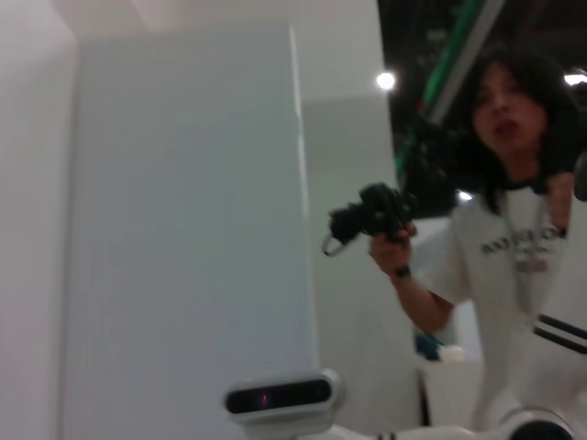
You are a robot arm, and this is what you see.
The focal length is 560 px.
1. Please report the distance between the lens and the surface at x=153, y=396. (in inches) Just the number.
34.0
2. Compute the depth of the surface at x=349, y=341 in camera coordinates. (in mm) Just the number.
1927
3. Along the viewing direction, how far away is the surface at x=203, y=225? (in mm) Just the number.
917
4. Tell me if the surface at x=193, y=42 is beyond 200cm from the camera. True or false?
false
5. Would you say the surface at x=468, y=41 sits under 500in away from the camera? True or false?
true
